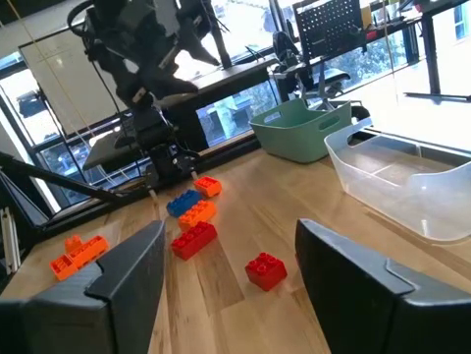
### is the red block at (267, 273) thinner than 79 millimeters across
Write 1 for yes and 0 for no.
1

